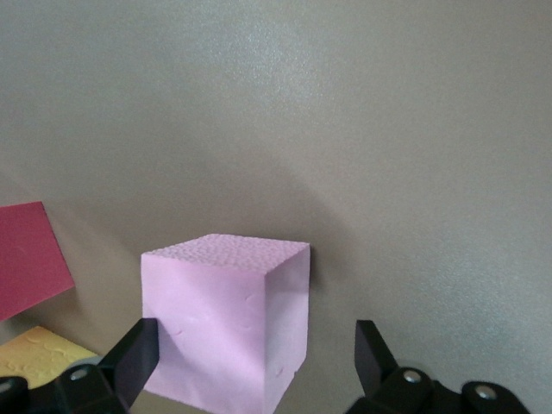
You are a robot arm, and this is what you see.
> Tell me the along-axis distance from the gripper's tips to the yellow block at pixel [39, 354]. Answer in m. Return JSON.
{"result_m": 0.036}
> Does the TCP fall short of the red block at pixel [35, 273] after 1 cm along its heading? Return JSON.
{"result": true}
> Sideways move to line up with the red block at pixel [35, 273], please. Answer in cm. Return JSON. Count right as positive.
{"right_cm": -13.1}
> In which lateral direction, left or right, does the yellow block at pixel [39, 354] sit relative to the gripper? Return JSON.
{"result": "left"}
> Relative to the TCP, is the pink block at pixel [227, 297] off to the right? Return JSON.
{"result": false}
